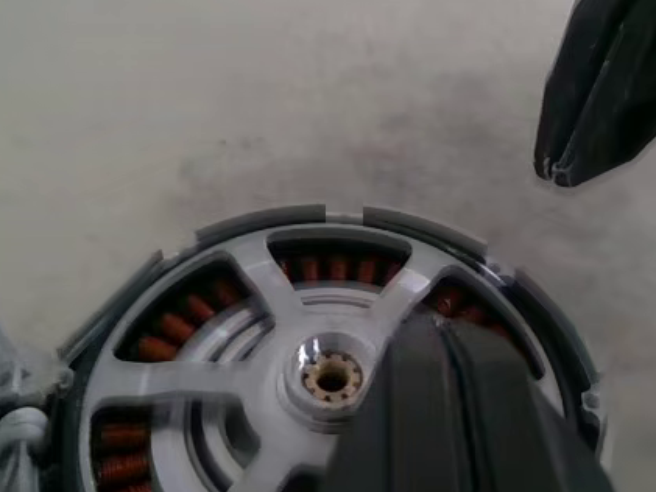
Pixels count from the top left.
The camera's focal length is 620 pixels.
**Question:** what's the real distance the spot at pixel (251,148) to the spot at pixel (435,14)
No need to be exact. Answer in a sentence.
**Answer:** The distance is about 11 centimetres.

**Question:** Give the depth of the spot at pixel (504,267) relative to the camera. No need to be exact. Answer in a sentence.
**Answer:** I'd estimate 13 centimetres.

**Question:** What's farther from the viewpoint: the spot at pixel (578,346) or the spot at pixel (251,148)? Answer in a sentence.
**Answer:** I'd go with the spot at pixel (251,148).

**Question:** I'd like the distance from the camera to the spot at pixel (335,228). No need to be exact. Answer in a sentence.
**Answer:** It's 13 centimetres away.

